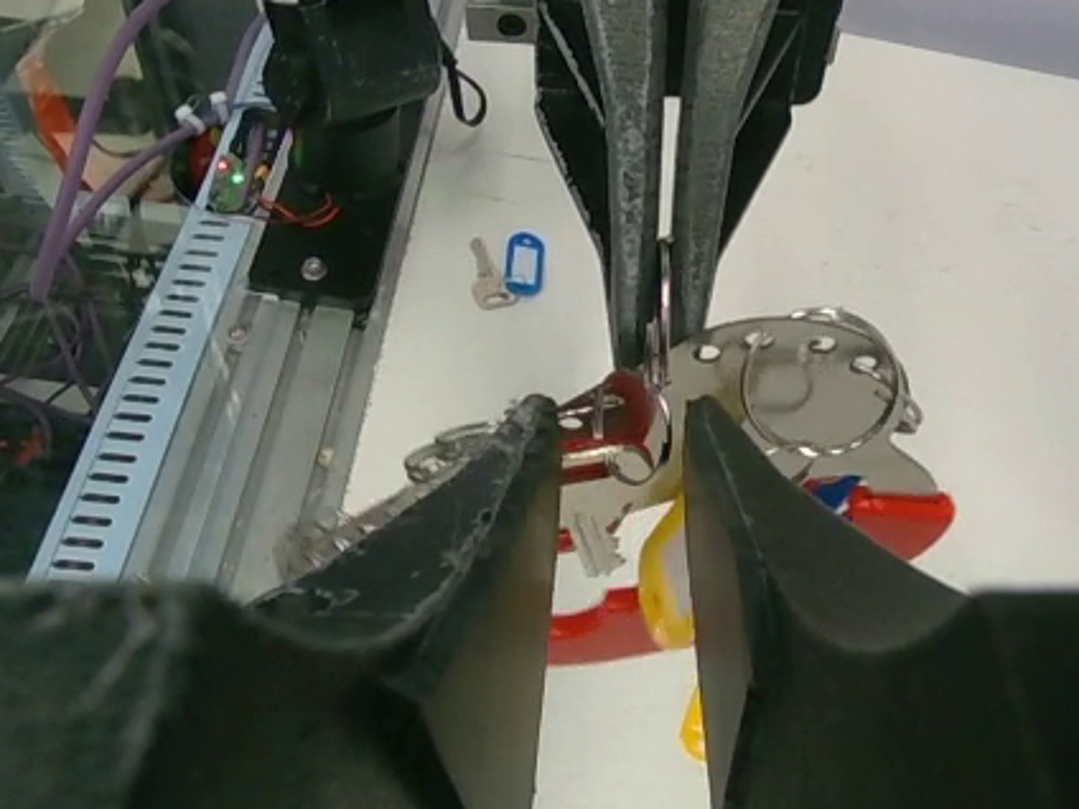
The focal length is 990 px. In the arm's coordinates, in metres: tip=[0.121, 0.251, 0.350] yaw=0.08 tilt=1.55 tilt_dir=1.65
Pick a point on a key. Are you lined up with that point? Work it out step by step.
Key: pixel (489, 291)
Spot straight below the gripper: (613, 442)
Gap right in the image: about -0.020 m
Gap up in the image: about 0.284 m
Image right, in the arm's axes = (cos(yaw), sin(yaw)) = (cos(0.08), sin(0.08)) = (0.997, 0.080)
Image up, in the arm's axes = (-sin(yaw), cos(yaw)) = (-0.080, 0.997)
Move = gap right * image right + gap up * image up = -0.020 * (0.997, 0.080) + 0.284 * (-0.080, 0.997) = (-0.043, 0.282) m
Goal = tip + move = (0.121, 0.251) + (-0.043, 0.282) = (0.078, 0.533) m
Distance to move = sqrt((-0.043)^2 + 0.282^2) = 0.285 m
Lined up (within 0.02 m)? 0.285 >= 0.02, so no
